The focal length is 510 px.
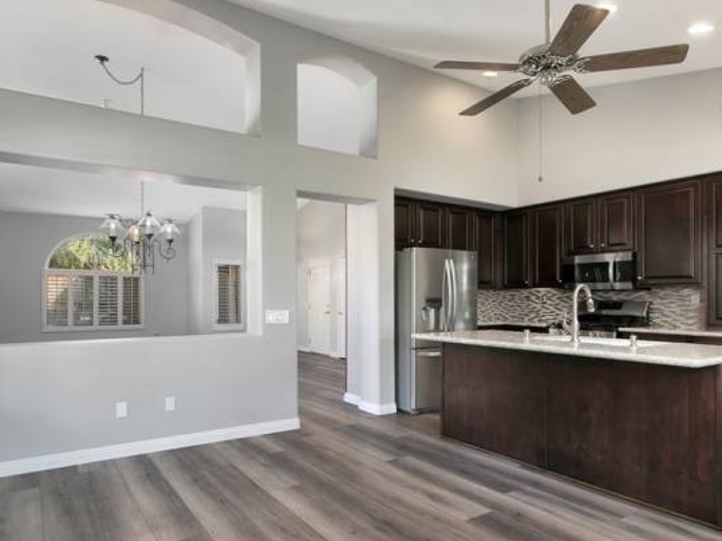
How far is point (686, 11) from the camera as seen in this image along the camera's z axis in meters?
3.83

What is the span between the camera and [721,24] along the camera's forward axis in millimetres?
4003

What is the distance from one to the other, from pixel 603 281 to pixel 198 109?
5.13 metres

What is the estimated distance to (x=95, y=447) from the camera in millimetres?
3606

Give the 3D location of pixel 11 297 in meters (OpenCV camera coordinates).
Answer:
(-6.67, 0.54, 9.57)

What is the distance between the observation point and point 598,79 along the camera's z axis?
548cm

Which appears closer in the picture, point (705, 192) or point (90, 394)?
point (90, 394)

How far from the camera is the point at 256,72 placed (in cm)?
446

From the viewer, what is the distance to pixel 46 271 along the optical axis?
10027 millimetres

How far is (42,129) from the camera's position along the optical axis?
3509 millimetres

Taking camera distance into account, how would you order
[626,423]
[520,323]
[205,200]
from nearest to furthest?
[626,423] < [520,323] < [205,200]

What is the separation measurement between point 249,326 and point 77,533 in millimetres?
2173

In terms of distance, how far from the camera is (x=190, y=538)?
2.45 meters

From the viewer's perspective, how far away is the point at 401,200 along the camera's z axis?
18.3ft

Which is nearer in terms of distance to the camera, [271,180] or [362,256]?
[271,180]

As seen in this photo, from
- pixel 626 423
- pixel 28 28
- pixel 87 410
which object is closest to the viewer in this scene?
pixel 626 423

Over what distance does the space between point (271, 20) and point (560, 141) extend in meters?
3.60

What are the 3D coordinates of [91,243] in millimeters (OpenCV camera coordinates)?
(-5695, -565, 10676)

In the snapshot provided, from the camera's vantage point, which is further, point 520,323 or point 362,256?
point 520,323

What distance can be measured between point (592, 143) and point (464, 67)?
132 inches

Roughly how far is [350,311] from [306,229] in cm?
608

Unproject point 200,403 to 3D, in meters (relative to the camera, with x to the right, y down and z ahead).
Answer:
(-1.31, 1.09, 4.05)

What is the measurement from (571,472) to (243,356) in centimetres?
265
